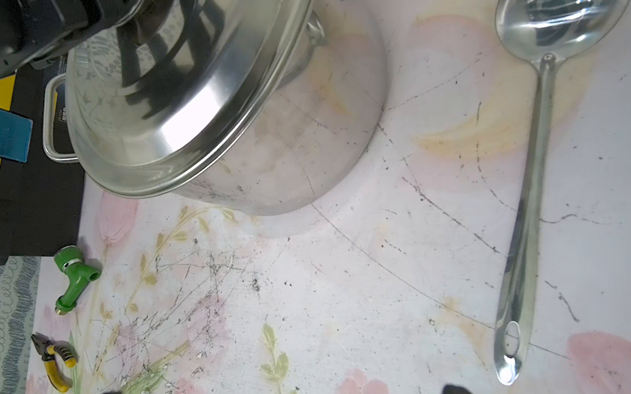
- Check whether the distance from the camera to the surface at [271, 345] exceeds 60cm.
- no
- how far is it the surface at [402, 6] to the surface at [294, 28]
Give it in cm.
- around 20.7cm
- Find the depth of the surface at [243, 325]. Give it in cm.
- around 36.4cm
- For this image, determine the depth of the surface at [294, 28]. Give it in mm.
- around 187mm
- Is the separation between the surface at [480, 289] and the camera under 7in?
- no
